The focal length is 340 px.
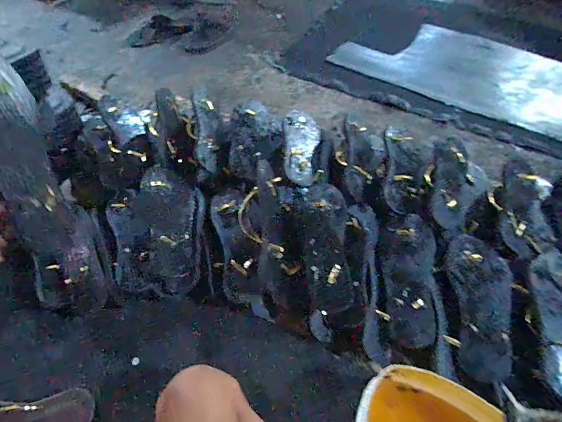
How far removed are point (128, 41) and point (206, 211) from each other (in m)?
0.875

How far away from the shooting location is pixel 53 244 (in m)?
0.602

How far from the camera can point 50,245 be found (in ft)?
1.970

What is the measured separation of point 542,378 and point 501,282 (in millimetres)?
147

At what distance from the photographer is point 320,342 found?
0.586m

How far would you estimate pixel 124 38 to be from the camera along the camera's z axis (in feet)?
3.957

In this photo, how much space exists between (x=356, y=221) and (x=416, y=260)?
0.415ft

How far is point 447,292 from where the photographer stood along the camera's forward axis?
603mm

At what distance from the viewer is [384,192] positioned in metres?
0.691

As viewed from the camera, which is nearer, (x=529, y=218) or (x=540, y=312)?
(x=540, y=312)

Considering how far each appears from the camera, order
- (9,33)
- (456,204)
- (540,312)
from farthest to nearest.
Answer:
(9,33), (456,204), (540,312)

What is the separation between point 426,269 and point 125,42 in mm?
1208

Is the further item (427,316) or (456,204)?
(456,204)

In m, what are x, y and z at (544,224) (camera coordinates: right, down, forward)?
(0.496, 0.027, 0.662)

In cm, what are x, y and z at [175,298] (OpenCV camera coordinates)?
(-19.5, 16.1, 62.0)

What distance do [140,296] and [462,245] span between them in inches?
23.45

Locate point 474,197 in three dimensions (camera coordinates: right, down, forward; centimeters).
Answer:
(37.9, -2.6, 68.3)

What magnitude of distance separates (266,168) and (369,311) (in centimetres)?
34.1

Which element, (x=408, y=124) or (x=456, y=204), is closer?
(x=456, y=204)

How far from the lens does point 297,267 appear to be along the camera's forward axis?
615mm

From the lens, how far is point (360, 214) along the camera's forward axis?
2.189 ft

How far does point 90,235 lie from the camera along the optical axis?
24.75 inches

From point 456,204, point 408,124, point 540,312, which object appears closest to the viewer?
point 540,312
